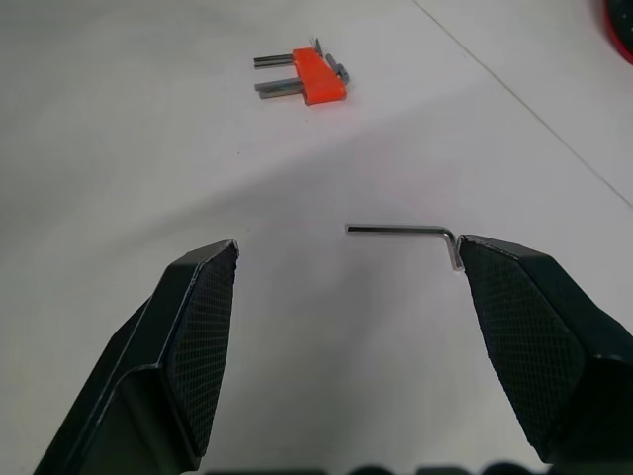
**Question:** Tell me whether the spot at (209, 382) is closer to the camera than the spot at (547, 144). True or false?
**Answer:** True.

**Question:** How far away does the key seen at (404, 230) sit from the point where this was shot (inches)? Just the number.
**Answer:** 8.6

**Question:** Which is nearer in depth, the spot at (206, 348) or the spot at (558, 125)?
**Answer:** spot at (206, 348)

